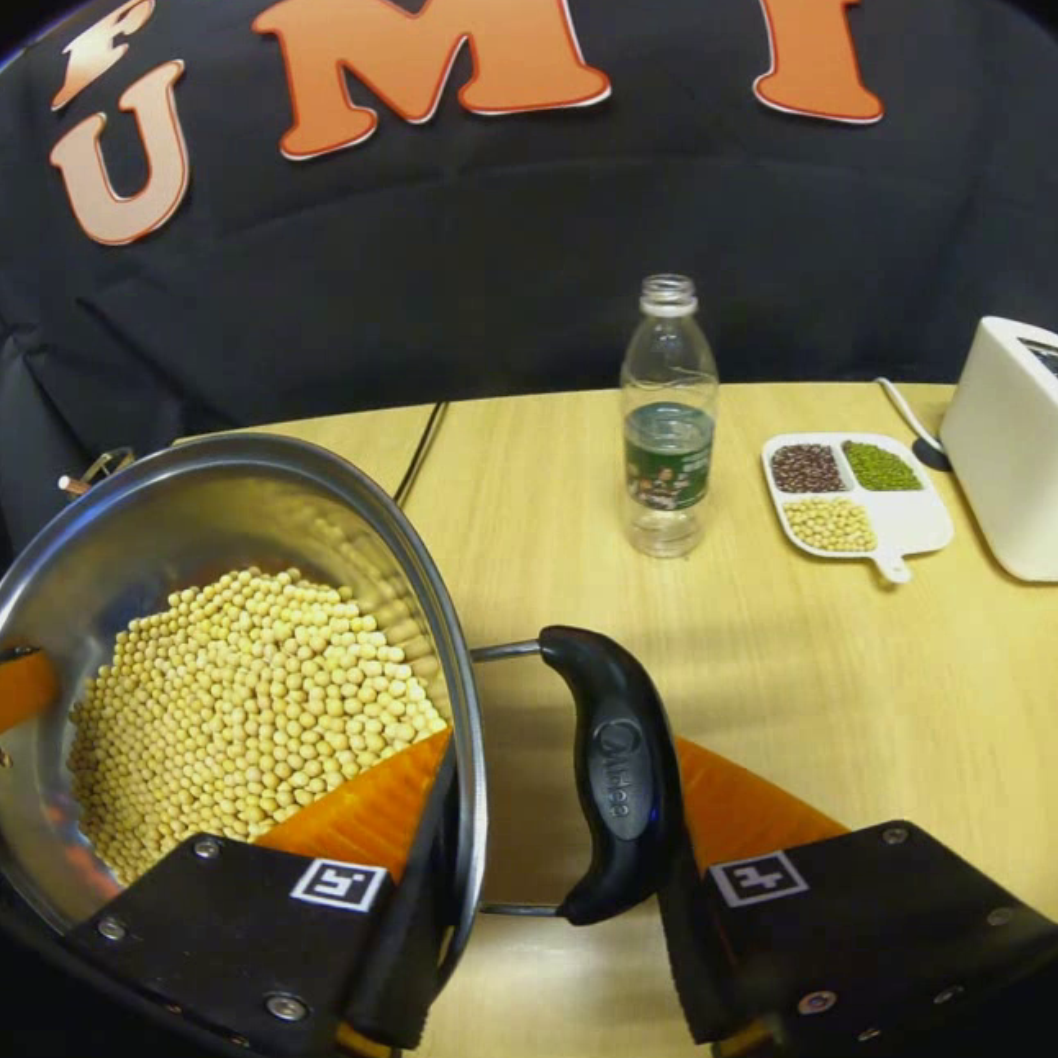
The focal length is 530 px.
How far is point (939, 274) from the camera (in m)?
0.46
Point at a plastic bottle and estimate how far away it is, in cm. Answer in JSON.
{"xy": [672, 375], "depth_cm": 29.1}
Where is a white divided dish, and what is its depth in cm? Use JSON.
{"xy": [911, 523], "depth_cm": 36.6}
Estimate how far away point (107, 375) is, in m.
0.65
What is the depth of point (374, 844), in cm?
7.6
